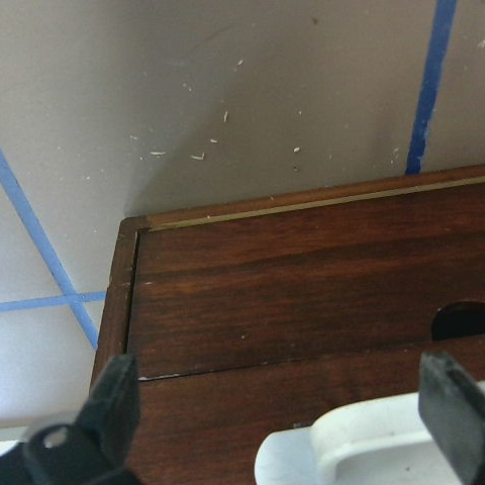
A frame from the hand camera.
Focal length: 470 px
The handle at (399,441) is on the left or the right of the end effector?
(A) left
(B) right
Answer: B
